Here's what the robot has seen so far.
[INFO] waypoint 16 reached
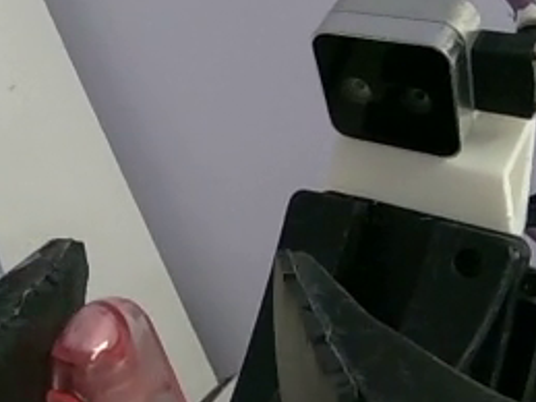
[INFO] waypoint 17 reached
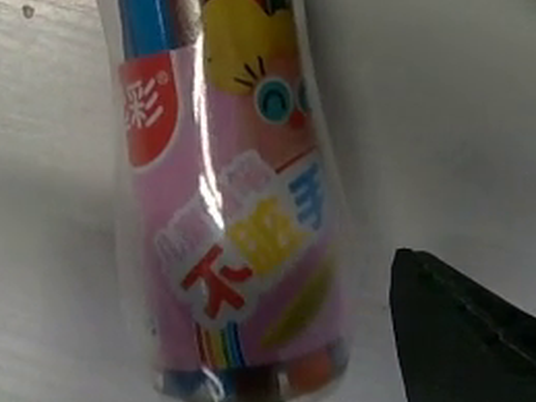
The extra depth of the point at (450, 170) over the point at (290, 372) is 0.043 metres.
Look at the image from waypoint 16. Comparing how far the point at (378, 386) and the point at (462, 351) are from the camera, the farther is the point at (462, 351).
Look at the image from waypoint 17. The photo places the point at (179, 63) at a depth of 0.147 metres.
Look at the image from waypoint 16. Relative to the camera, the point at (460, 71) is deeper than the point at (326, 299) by 0.099 metres.
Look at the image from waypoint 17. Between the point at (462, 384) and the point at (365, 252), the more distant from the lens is the point at (365, 252).
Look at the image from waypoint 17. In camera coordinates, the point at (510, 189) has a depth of 0.202 metres.
